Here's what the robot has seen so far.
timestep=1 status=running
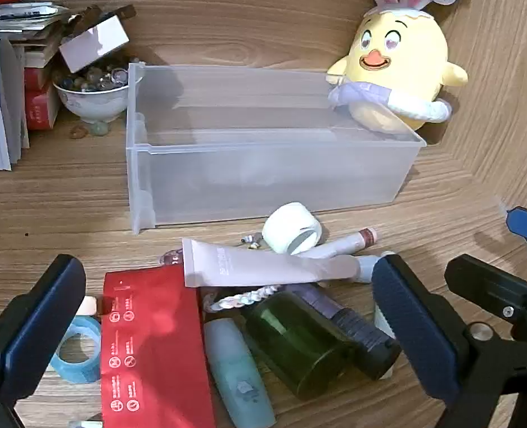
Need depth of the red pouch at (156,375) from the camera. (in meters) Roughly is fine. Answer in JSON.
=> {"answer_m": 0.15}
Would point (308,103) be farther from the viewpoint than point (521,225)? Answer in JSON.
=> {"answer": true}
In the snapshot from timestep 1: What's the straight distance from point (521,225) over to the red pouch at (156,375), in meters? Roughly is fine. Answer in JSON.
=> {"answer_m": 0.25}
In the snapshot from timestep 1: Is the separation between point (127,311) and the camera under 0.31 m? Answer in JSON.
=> {"answer": true}
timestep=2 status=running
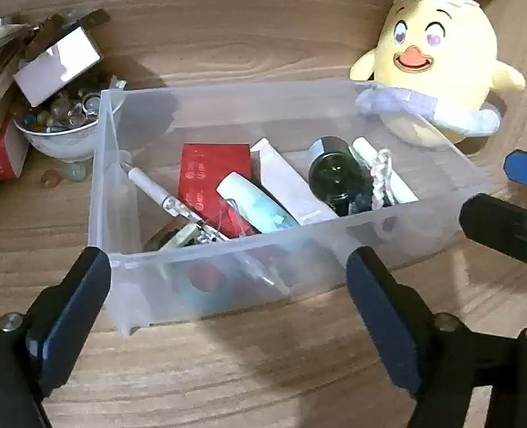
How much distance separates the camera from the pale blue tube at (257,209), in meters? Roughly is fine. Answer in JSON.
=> {"answer_m": 0.24}
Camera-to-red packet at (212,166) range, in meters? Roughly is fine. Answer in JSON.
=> {"answer_m": 0.26}
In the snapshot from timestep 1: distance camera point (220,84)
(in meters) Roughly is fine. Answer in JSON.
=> {"answer_m": 0.35}
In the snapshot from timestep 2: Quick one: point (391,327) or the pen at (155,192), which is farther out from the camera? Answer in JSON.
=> {"answer": "pen at (155,192)"}
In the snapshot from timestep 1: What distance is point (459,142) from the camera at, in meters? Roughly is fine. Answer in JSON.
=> {"answer_m": 0.44}
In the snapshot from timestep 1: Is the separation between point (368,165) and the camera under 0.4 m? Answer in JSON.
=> {"answer": true}
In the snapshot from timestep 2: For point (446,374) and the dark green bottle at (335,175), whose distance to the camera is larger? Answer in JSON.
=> {"answer": "dark green bottle at (335,175)"}
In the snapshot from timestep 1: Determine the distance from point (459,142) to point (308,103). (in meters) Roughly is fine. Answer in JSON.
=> {"answer_m": 0.24}
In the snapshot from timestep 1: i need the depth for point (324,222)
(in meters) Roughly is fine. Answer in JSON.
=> {"answer_m": 0.30}
